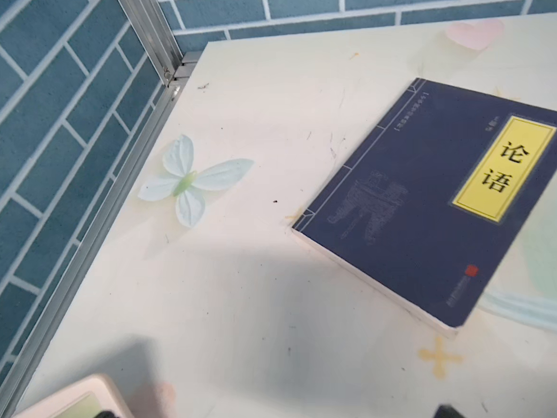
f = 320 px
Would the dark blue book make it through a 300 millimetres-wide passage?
Yes.
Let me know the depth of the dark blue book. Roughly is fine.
227 millimetres.
